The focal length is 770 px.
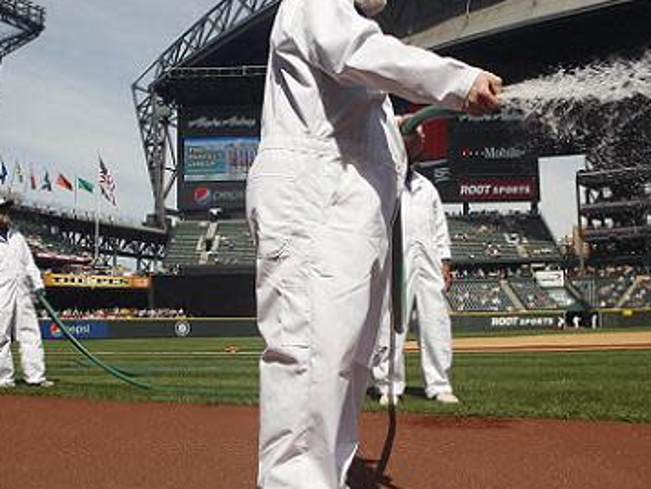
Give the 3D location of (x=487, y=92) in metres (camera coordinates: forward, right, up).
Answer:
(2.34, 0.50, 0.47)

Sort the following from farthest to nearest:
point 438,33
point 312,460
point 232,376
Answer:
point 438,33 → point 232,376 → point 312,460

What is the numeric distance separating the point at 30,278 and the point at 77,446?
528cm

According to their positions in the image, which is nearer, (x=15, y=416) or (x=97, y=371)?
(x=15, y=416)

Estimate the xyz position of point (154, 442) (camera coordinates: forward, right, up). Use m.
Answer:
(4.57, -0.98, -1.14)

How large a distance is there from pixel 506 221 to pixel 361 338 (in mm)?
39582

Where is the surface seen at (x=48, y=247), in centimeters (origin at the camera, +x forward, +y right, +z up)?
(5196, -1815, -12)

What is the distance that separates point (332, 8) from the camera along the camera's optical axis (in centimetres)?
256

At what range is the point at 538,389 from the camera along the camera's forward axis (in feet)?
23.9

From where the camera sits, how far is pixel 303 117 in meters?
2.70

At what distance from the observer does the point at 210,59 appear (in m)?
47.1

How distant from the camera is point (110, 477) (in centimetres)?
353

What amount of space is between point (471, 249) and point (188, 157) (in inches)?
718

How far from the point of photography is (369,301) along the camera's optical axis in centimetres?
263

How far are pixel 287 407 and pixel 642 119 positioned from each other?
36363 mm

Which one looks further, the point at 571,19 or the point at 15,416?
the point at 571,19

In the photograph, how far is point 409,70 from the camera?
2.40 m

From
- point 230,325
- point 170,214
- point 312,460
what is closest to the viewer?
point 312,460

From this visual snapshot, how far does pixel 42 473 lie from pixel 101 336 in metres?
26.5

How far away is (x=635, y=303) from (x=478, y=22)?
14.6 meters

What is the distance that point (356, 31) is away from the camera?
247cm

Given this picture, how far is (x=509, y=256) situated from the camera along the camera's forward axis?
39.6 meters

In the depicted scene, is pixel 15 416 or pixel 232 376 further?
pixel 232 376
